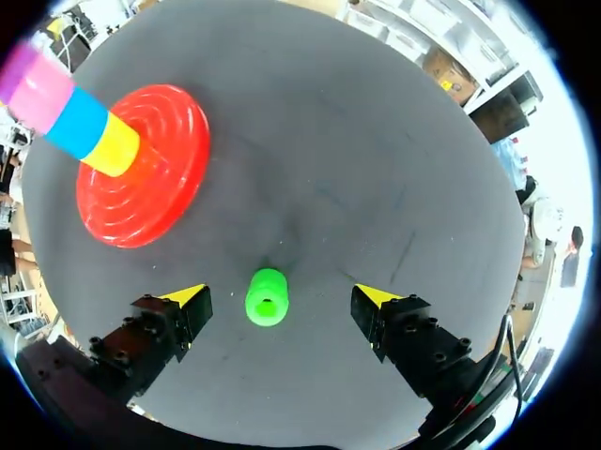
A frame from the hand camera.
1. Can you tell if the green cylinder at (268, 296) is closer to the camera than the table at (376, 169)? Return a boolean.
true
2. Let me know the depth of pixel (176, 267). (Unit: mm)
151 millimeters
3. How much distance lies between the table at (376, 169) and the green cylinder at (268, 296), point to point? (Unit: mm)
150 millimeters
